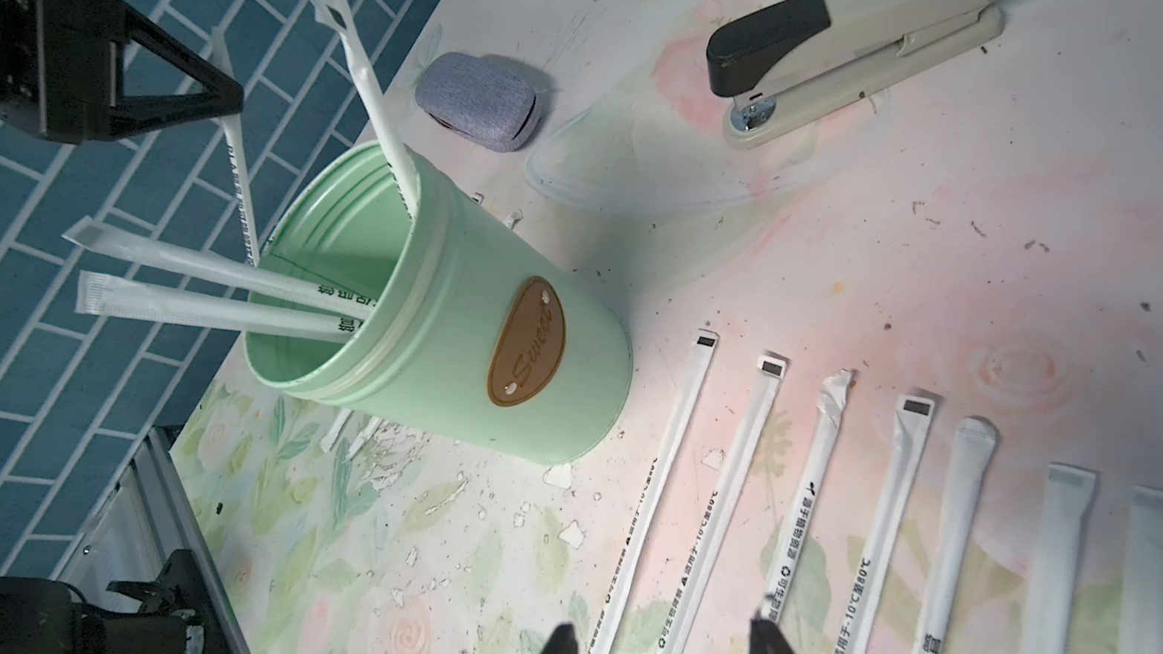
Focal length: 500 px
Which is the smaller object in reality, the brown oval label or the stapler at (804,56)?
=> the brown oval label
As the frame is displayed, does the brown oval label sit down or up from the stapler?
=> down
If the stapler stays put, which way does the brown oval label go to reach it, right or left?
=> right
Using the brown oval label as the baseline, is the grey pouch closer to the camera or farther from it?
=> farther
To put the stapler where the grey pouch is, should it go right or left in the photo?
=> left
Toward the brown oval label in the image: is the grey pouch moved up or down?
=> down
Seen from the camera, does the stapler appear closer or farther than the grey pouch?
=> closer
